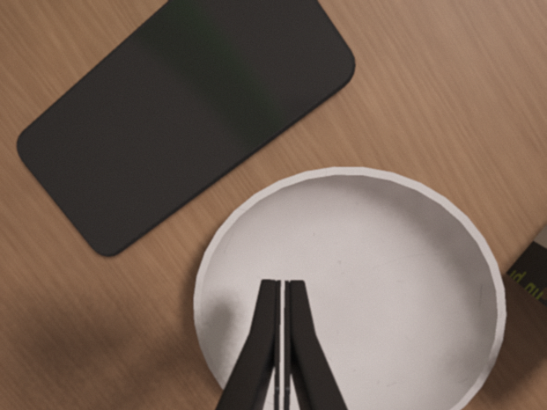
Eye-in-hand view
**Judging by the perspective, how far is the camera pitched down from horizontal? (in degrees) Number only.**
77

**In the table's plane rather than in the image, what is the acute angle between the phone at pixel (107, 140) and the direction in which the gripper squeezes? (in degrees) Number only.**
37

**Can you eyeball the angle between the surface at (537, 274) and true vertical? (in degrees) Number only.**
0

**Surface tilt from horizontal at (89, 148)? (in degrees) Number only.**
0

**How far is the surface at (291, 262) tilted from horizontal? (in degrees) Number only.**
0

